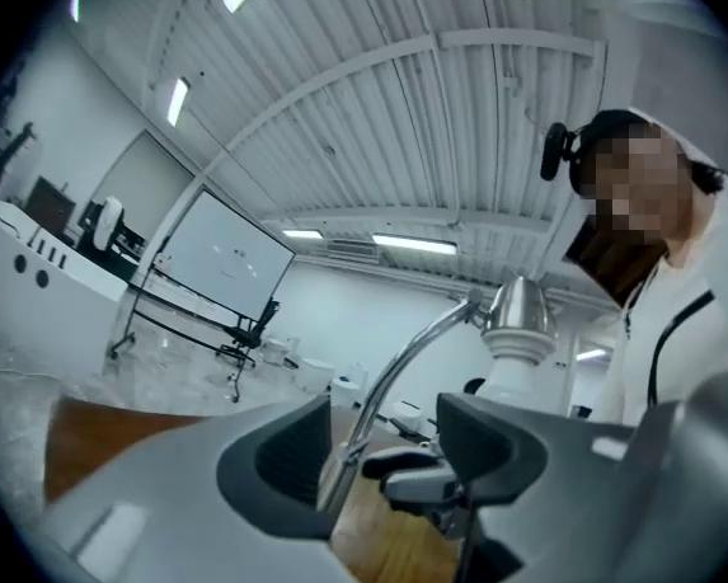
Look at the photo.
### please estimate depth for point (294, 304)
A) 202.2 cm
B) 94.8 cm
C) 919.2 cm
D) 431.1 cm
D

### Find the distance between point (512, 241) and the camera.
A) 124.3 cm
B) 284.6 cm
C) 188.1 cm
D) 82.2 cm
C

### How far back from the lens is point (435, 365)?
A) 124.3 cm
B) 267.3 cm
B

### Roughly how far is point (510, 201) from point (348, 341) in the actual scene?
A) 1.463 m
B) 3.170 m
B

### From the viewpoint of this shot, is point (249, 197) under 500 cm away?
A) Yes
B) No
A

